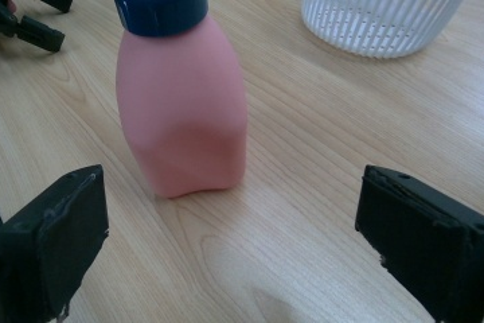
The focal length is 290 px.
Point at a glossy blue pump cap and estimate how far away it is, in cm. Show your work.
Position in the image: (152, 18)
Opposite edges: (121, 18), (202, 18)
Apparent size = 202 - 121 = 81 px
Physical size ≈ 3.3 cm
Distance = focal length · physical size / apparent size = 290 · 3.3 / 81 = 11.8 cm
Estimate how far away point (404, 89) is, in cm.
23.7
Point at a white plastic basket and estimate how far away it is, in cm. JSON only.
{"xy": [377, 28], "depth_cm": 23.1}
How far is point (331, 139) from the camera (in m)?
0.22
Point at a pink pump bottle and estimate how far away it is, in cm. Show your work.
Position in the image: (180, 89)
Opposite edges: (117, 98), (245, 98)
Apparent size = 245 - 117 = 128 px
Physical size ≈ 6.3 cm
Distance = focal length · physical size / apparent size = 290 · 6.3 / 128 = 14.3 cm
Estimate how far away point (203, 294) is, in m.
0.17
